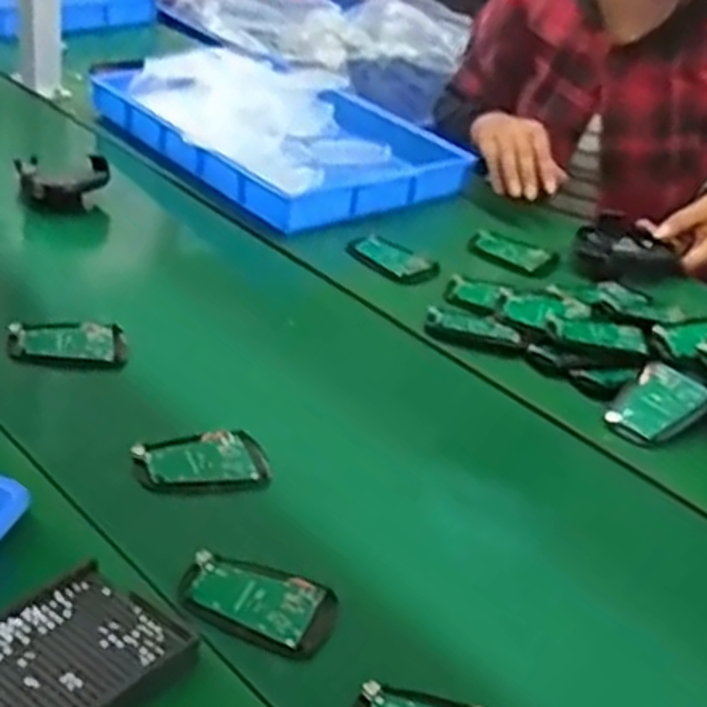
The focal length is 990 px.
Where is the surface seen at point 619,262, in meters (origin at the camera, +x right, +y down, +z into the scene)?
(0.277, -0.091, 1.087)

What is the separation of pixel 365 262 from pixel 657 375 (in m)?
0.335

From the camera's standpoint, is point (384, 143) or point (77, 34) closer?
point (384, 143)

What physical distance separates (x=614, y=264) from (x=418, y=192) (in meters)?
0.241

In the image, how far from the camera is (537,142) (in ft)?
3.985

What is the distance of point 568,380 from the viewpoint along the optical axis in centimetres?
89.8

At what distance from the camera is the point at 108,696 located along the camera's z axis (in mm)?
485

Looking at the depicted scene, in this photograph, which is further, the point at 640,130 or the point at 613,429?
the point at 640,130

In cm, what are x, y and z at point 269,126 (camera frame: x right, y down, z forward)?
(-11.0, -28.2, 129.6)

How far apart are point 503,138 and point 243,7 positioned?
37.99 inches

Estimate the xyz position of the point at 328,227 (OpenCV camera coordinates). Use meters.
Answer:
(-0.030, -0.135, 1.119)

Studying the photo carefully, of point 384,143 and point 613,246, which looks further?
point 384,143

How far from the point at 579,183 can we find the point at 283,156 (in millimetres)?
371

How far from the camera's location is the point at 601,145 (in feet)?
4.202

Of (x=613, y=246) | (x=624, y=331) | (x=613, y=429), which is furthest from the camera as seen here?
(x=613, y=246)

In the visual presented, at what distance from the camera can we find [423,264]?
108.0cm

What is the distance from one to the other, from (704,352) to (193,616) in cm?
53.2

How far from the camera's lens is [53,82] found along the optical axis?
4.526 ft

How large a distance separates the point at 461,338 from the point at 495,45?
0.596 m

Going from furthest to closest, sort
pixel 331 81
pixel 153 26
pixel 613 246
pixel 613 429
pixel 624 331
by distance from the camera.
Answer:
pixel 153 26 > pixel 331 81 > pixel 613 246 > pixel 624 331 > pixel 613 429

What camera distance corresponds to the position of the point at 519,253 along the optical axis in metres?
1.142

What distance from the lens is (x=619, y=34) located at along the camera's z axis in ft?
4.078

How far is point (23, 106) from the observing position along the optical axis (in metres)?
1.416
